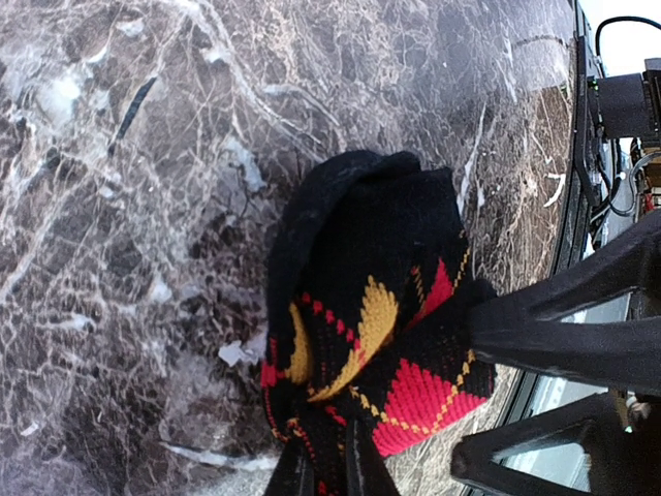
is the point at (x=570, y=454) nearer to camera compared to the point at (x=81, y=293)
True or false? false
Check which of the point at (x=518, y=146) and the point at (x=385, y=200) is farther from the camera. the point at (x=518, y=146)
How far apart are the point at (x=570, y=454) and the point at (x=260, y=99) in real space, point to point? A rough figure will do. 54 centimeters
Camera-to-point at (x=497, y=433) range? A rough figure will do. 10 centimeters
